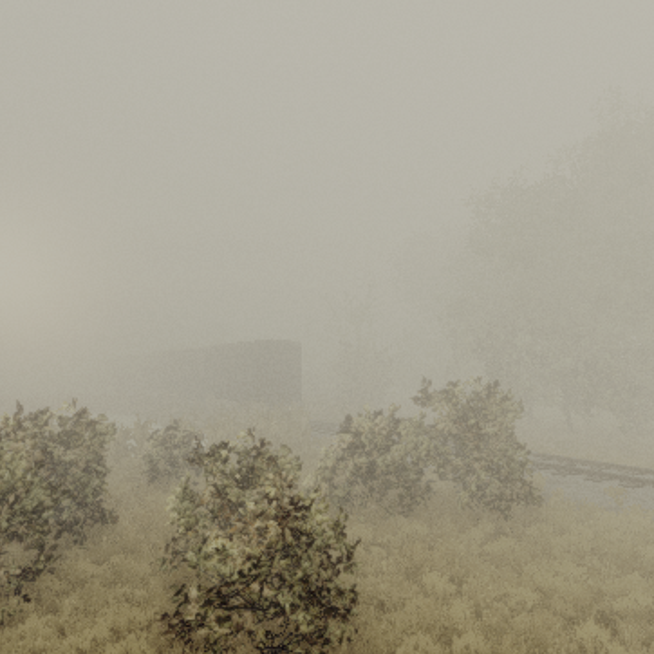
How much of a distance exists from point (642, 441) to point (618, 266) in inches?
316

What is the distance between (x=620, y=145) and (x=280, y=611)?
2868cm

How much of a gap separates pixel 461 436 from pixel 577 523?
10.6 feet

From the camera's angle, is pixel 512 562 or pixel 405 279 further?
pixel 405 279

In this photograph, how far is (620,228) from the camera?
2839 cm

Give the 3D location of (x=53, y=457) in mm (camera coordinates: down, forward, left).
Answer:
(2642, 11468, 5540)

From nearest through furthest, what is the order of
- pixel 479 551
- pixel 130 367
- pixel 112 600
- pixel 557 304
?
pixel 112 600
pixel 479 551
pixel 557 304
pixel 130 367

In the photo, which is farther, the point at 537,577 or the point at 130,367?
the point at 130,367

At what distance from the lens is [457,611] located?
845 centimetres

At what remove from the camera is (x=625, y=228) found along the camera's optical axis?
28.9 meters

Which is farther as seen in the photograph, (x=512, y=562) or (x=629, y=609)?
(x=512, y=562)

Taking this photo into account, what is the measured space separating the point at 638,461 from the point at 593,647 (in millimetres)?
14845

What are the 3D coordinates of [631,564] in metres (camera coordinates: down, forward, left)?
(4.10, 10.36, -5.23)

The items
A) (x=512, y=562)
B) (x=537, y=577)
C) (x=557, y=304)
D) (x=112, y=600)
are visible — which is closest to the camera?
(x=112, y=600)

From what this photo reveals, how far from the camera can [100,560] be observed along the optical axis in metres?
10.8

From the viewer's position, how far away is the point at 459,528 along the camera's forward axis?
12.4 meters

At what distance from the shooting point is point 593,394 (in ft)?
85.9

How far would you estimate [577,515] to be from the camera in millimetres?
14303

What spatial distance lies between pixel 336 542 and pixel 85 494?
6.70 m

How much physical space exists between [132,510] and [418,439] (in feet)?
25.5
